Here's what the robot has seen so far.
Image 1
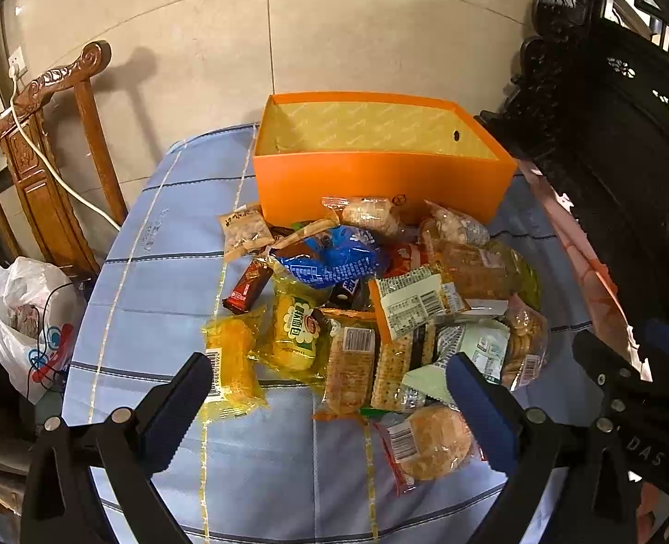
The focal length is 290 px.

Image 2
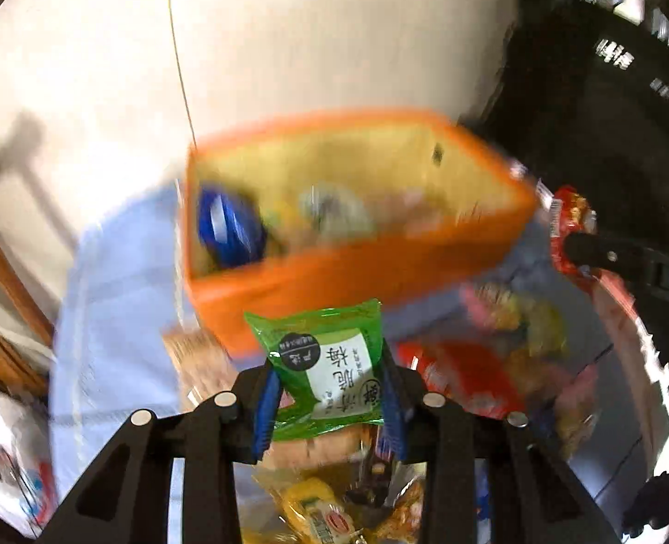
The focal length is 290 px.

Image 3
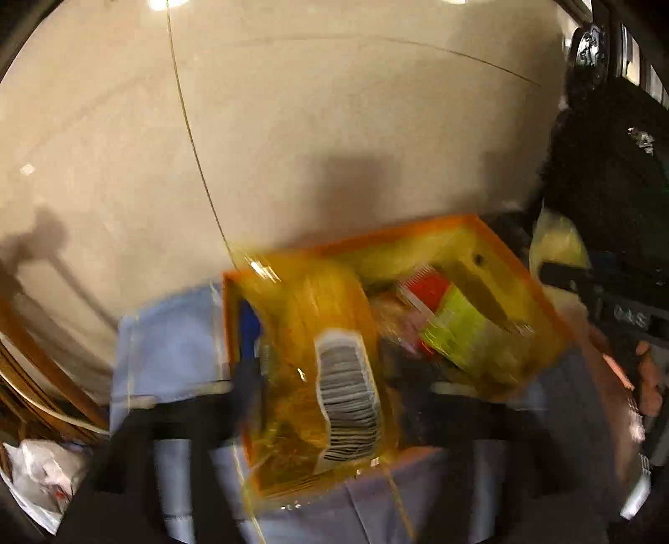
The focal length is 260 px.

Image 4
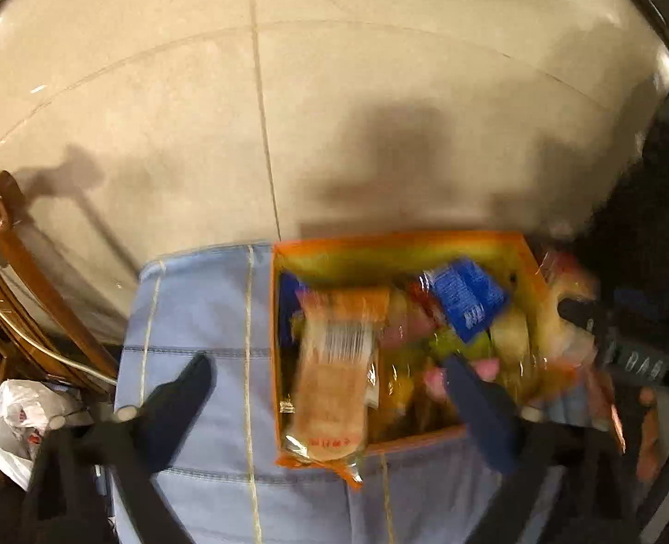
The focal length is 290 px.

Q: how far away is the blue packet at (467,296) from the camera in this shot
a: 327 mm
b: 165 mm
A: a
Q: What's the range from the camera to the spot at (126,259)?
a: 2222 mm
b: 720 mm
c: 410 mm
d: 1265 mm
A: c
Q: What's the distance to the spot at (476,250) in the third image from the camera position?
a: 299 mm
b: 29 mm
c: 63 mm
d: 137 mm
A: a
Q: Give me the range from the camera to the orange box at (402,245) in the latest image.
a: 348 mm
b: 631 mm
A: a
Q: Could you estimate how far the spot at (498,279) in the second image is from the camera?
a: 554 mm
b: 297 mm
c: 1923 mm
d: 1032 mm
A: b
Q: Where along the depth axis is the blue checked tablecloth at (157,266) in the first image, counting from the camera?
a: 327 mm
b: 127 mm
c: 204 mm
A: a
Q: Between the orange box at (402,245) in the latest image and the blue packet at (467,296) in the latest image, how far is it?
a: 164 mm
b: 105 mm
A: b
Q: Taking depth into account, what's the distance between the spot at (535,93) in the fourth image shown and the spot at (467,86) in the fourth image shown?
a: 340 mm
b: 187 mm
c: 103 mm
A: c
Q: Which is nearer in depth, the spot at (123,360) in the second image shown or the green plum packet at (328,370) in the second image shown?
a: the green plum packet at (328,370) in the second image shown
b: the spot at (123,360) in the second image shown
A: a
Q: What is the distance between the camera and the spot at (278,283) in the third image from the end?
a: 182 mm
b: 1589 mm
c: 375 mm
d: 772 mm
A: a
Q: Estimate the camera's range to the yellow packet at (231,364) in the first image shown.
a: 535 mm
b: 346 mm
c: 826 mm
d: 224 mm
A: d
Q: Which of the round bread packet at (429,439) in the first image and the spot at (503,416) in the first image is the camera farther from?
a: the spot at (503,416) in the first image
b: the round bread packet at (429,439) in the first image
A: b
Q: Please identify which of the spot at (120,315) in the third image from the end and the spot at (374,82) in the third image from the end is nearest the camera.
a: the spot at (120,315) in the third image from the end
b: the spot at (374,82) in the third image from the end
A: a
